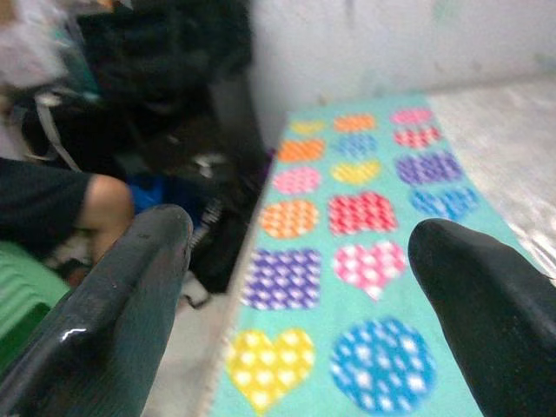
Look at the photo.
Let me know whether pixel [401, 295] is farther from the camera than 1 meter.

No.

